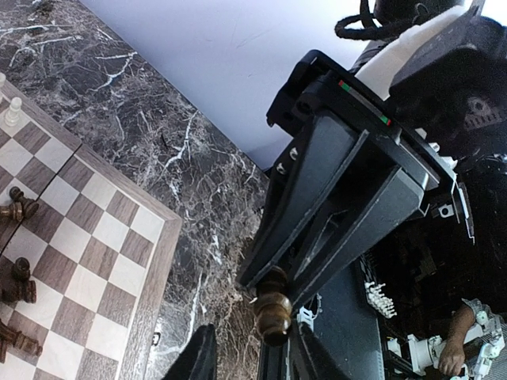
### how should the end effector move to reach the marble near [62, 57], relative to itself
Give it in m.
left: 0.272 metres; up: 0.143 metres; forward: 0.287 metres

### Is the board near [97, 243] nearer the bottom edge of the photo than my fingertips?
no

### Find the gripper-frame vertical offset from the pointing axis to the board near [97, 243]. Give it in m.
down: 0.041 metres

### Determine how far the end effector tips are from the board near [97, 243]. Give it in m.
0.179 metres

